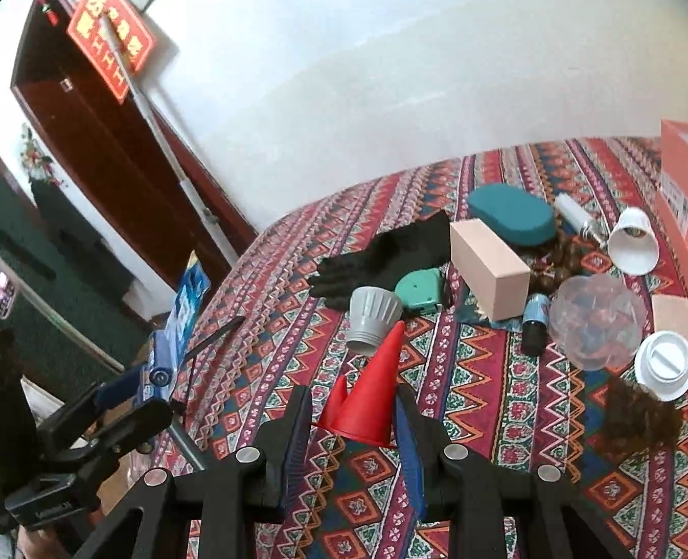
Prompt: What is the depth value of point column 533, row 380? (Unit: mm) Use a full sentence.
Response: The depth of point column 533, row 380 is 233mm.

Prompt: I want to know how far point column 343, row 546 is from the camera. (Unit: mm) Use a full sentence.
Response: Point column 343, row 546 appears at a camera distance of 203mm.

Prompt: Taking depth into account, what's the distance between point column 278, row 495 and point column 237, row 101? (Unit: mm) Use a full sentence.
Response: Taking depth into account, point column 278, row 495 and point column 237, row 101 are 912mm apart.

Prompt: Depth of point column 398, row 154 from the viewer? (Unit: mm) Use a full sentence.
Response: In camera coordinates, point column 398, row 154 has a depth of 709mm.

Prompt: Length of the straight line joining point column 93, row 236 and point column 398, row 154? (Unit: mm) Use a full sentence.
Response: Taking depth into account, point column 93, row 236 and point column 398, row 154 are 1974mm apart.

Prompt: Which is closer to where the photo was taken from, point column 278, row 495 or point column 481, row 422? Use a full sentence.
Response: Comparing point column 278, row 495 and point column 481, row 422, the smaller distance from the camera belongs to point column 278, row 495.

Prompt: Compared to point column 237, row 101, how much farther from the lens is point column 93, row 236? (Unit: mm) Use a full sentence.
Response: The distance from the camera to point column 93, row 236 exceeds that to point column 237, row 101 by 840mm.

